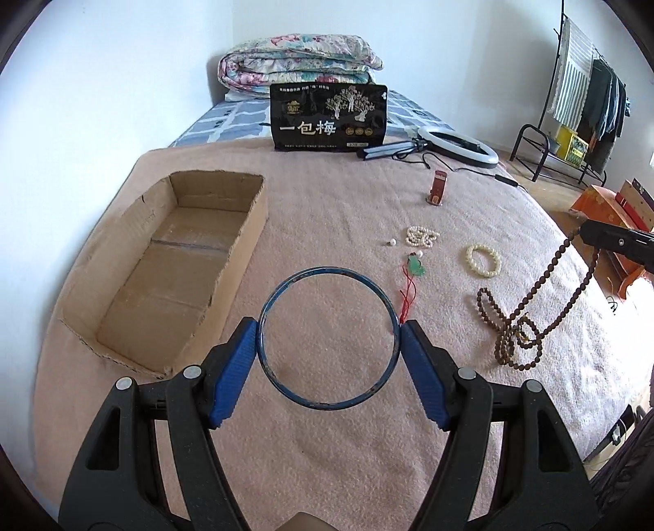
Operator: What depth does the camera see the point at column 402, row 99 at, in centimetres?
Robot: The depth is 113.0 cm.
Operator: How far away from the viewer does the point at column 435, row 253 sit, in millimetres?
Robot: Estimated at 307 mm.
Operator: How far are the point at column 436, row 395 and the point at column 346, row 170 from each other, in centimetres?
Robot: Straight line: 42.8 cm.
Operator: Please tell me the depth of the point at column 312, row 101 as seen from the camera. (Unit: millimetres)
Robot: Roughly 427 mm.
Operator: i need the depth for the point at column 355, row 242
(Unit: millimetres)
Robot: Approximately 314 mm.
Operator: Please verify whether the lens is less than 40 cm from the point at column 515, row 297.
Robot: yes
